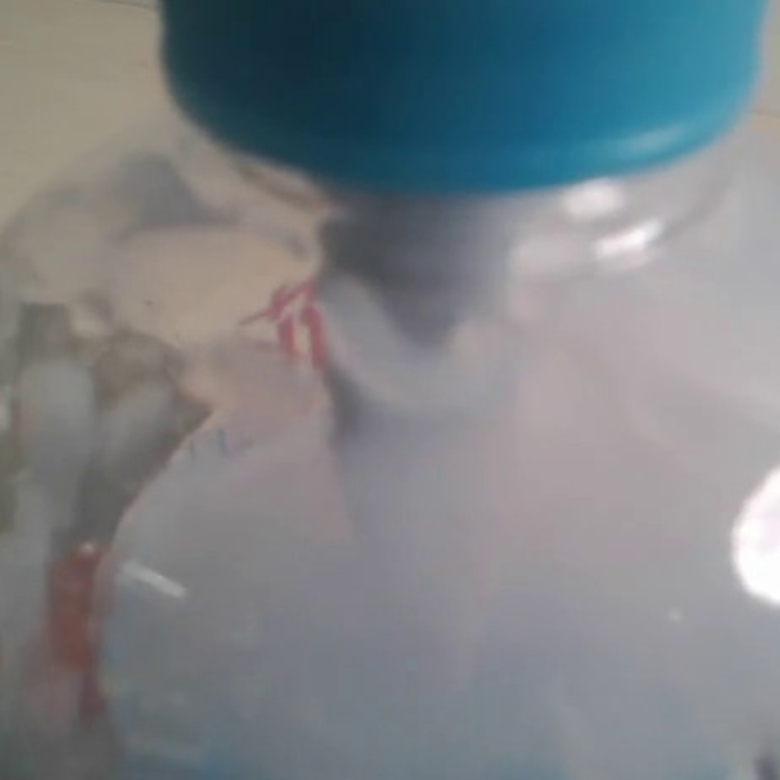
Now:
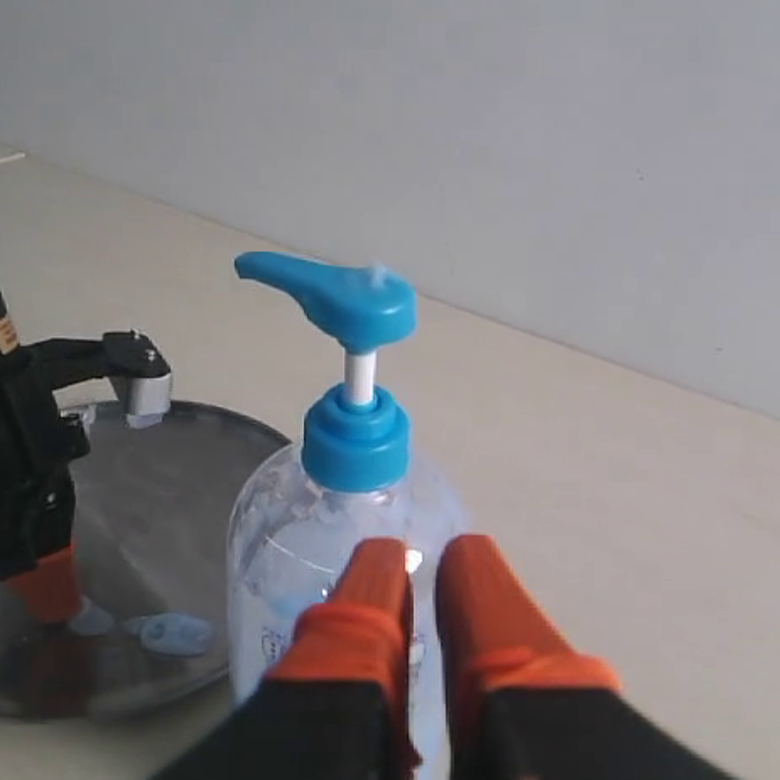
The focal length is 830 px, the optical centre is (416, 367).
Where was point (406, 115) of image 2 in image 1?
out of view
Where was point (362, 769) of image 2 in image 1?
on the gripper
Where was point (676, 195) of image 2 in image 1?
out of view
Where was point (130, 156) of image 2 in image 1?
out of view
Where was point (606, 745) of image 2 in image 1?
on the gripper
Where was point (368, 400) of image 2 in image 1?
out of view
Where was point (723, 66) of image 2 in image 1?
out of view
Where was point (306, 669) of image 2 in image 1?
on the gripper
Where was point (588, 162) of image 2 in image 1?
out of view
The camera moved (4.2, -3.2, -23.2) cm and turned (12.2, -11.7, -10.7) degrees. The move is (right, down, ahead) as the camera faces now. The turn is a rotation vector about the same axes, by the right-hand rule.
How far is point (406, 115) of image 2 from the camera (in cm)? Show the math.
Match in image 1: out of view, so can't triangulate
Estimated depth ≈ 73.7 cm
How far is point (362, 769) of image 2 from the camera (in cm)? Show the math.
Match in image 1: it moves with the camera, so can't triangulate
Estimated depth ≈ 6.5 cm
